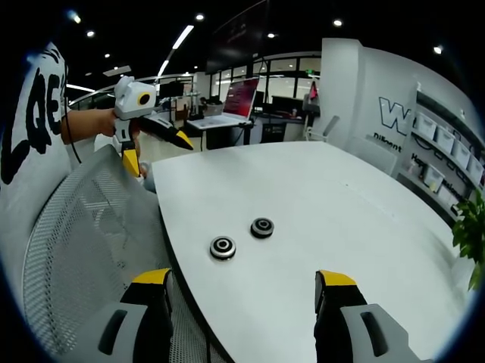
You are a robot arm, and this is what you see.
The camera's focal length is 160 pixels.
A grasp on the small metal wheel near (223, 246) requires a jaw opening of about 4.1 cm.
